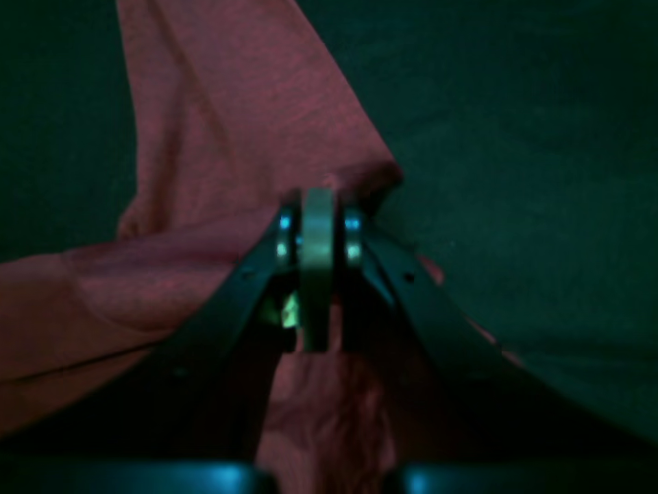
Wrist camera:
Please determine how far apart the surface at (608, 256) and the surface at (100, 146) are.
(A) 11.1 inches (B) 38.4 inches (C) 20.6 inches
A
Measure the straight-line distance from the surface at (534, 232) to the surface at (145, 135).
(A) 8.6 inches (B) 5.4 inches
A
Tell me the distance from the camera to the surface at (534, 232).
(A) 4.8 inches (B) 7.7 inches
B
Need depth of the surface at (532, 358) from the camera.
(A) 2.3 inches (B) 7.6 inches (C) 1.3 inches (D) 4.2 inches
B
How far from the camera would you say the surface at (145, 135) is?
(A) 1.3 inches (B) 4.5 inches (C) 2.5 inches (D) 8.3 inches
D
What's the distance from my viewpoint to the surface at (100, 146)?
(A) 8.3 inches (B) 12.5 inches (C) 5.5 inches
A
